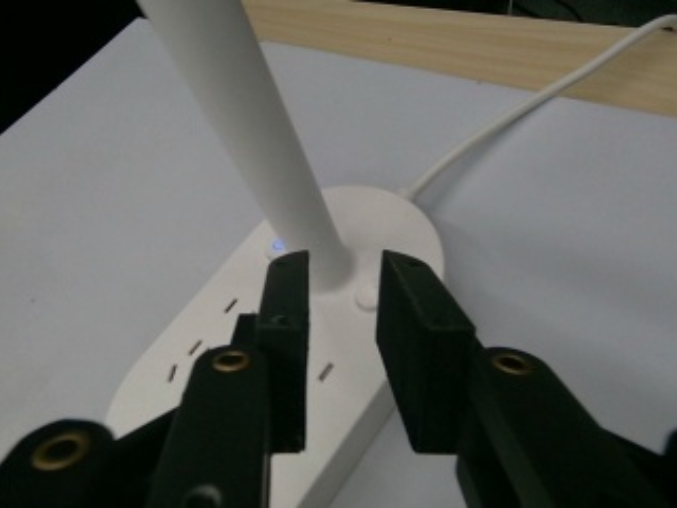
Question: What's the camera's distance to the spot at <400, 403> (meters)?
Answer: 0.091 meters

Question: nearer the camera? the spot at <356, 392> or the spot at <513, 119>
Answer: the spot at <356, 392>

Question: Check if the spot at <506, 87> is closer to camera than the spot at <601, 329>.
Answer: no

Question: depth from camera for the spot at <403, 481>
[meters]
Answer: 0.177 meters

Question: Find the depth of the spot at <41, 369>. [meters]
Answer: 0.252 meters

Question: If you stretched a string from the spot at <506, 87> straight to the spot at <513, 119>, how long would it be (meters)?
Answer: 0.029 meters

Question: need distance the spot at <41, 369> to the spot at <400, 403>
[meters]
Answer: 0.248 meters

Question: So how far is the spot at <403, 481> from the spot at <356, 392> (meters)?
Answer: 0.041 meters

